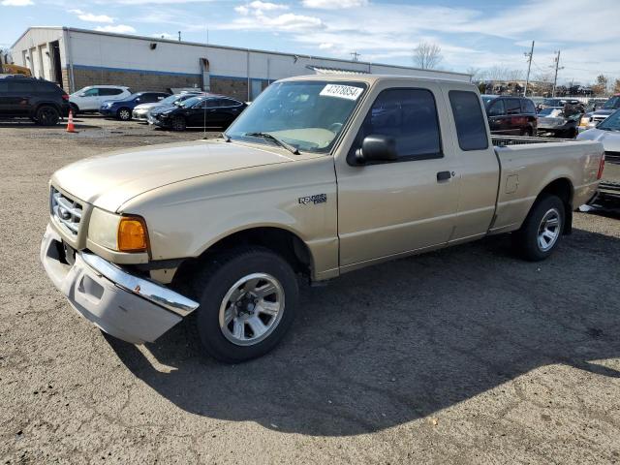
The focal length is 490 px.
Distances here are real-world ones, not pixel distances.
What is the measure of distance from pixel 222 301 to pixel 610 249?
217 inches

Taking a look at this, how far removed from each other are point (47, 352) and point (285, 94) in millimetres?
2799

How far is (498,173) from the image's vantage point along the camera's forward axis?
4.75m

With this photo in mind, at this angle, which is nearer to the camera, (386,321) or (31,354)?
(31,354)

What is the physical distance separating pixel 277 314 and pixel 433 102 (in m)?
2.34

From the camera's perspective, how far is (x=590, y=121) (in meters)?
18.0

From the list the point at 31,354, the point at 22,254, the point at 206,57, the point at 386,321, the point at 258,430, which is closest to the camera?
the point at 258,430

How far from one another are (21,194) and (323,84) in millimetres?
6093

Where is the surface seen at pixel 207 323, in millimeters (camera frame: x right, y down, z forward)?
(-653, 579, 3119)

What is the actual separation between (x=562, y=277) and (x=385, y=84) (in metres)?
3.02

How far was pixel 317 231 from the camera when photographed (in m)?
3.49

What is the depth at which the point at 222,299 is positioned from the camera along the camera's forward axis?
314 centimetres

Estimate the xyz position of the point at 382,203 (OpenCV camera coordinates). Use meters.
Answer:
(0.56, -0.22, 3.82)

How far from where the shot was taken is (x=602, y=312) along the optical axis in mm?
4453

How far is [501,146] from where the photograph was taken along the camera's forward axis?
5.05m

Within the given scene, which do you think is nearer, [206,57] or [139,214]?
[139,214]

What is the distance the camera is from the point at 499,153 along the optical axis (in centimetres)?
480

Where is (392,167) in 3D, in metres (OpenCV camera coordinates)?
(0.66, -0.52, 3.88)

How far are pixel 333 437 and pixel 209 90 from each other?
134ft

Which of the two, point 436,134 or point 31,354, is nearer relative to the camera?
point 31,354

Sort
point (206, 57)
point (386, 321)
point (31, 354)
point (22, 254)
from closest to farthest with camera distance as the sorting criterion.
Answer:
point (31, 354)
point (386, 321)
point (22, 254)
point (206, 57)

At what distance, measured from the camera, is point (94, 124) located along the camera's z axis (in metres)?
22.5

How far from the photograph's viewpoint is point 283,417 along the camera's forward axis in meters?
2.88
